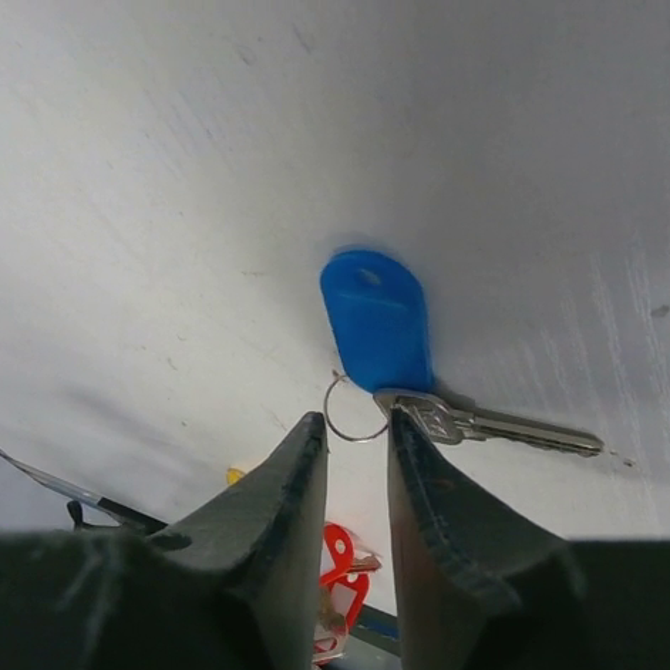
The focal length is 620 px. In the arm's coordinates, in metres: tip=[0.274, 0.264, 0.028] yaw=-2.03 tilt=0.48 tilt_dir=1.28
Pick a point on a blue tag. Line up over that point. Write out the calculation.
Blue tag: pixel (371, 290)
Spot straight below the gripper: (374, 391)
Gap right in the picture ≈ 0.001 m
Gap up in the picture ≈ 0.042 m
Picture right, in the arm's axes = (cos(yaw), sin(yaw)) = (cos(-2.03), sin(-2.03)) = (-0.443, -0.896)
Picture up, in the arm's axes = (-sin(yaw), cos(yaw)) = (0.896, -0.443)
Move = gap right * picture right + gap up * picture up = 0.001 * (-0.443, -0.896) + 0.042 * (0.896, -0.443) = (0.037, -0.020) m
Target = tip + move = (0.274, 0.264) + (0.037, -0.020) = (0.311, 0.244) m
Length of the move = sqrt(0.037^2 + (-0.020)^2) = 0.042 m
Lined up before moving (within 0.02 m)? 0.042 >= 0.02, so no
